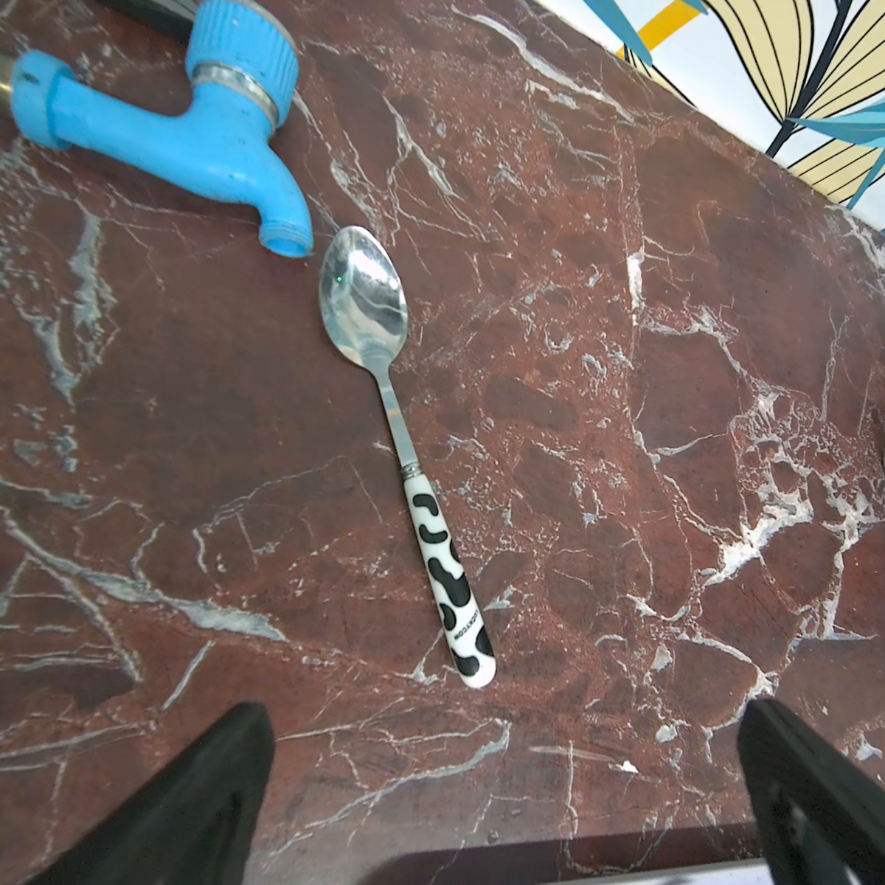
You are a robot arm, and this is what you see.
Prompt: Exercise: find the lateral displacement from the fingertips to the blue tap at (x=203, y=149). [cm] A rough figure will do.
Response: 11 cm to the left

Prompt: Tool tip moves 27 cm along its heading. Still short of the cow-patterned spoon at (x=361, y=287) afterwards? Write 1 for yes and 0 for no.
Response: 0

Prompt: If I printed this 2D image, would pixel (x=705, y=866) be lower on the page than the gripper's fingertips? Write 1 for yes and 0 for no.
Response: 1

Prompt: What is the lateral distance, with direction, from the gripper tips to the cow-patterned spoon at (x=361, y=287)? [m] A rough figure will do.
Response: 0.06 m to the left

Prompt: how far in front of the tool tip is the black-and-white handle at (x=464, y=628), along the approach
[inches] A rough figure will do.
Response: 3 in

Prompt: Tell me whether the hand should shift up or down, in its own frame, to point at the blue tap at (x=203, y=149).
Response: Up

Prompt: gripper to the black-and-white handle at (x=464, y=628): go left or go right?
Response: Left

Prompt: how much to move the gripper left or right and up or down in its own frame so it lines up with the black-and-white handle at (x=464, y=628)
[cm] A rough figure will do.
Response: 2 cm to the left, 6 cm down

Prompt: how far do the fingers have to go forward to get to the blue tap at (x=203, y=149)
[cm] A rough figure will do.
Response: 15 cm

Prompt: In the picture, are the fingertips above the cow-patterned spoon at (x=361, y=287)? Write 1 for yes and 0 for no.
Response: 0

